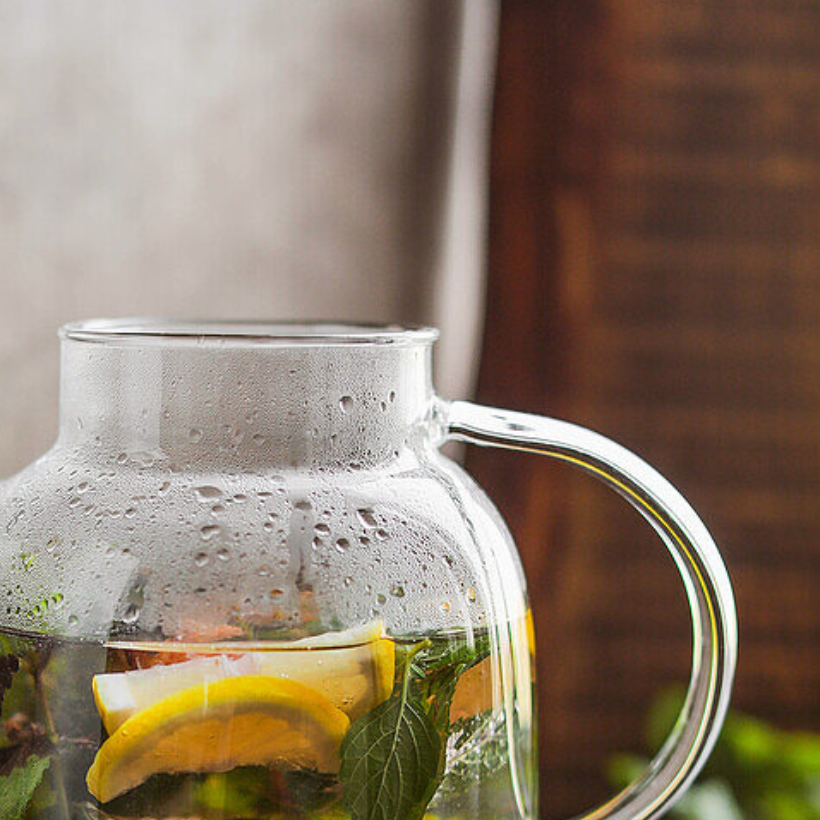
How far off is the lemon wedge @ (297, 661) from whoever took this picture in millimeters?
597 mm.
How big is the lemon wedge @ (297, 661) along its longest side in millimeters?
63 mm.
